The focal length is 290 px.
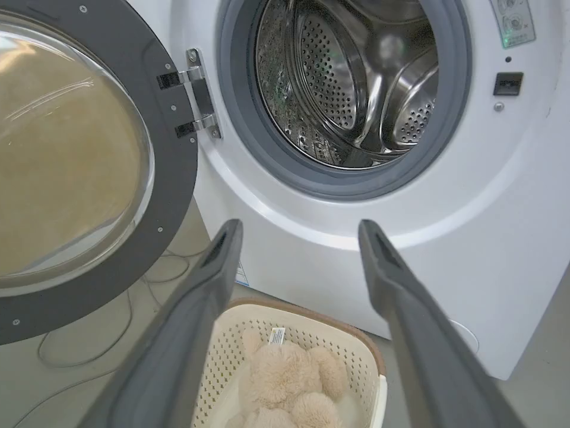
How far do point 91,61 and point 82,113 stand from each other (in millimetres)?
65

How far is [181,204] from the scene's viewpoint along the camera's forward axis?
49.9 centimetres

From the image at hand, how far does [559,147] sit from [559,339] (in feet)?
1.543

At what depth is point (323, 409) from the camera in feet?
1.251

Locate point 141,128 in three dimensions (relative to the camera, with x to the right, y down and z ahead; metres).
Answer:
(-0.206, -0.123, 0.420)

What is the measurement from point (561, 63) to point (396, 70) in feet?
1.484

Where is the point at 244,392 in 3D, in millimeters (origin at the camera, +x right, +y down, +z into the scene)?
(-61, 271, 444)

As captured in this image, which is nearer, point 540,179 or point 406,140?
point 540,179

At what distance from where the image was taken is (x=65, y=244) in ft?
1.324

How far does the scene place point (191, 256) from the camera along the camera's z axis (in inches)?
35.76

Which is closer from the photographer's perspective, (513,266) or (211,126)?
(513,266)

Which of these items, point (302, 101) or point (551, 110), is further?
point (302, 101)

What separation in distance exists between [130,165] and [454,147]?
429 millimetres

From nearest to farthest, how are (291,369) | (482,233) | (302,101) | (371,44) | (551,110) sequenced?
1. (551,110)
2. (482,233)
3. (291,369)
4. (371,44)
5. (302,101)

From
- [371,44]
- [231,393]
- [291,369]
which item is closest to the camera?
[291,369]

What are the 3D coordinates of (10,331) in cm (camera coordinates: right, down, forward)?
(-35.2, 15.1, 37.0)

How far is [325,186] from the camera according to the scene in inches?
17.63

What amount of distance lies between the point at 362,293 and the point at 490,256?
215mm

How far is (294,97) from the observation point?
75.2 centimetres

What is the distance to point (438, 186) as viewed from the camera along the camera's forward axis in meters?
0.355

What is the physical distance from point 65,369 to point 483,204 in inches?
33.71

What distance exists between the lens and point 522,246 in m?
0.321

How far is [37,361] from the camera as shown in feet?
2.189
